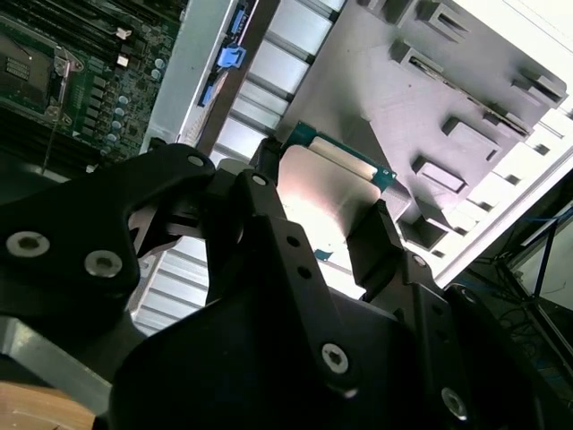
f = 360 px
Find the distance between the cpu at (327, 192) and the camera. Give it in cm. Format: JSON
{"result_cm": 15.3}
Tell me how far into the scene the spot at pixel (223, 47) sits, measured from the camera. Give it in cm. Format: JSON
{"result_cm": 18.0}
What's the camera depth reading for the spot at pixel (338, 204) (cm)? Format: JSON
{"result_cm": 15.4}
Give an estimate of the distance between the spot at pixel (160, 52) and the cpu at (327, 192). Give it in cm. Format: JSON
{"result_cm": 23.1}
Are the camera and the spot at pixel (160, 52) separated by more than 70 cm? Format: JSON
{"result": false}
